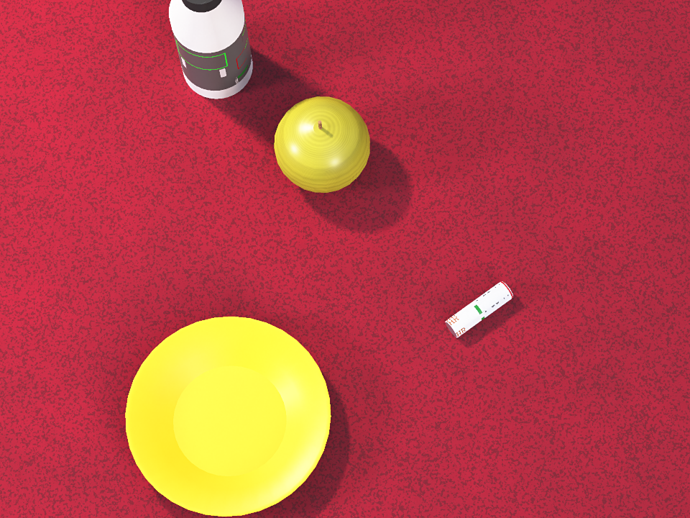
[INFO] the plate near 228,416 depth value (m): 1.44
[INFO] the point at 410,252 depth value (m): 1.48
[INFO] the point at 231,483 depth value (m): 1.42
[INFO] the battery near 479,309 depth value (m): 1.45
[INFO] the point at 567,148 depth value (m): 1.50
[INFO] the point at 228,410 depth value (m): 1.44
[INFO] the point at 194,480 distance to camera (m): 1.42
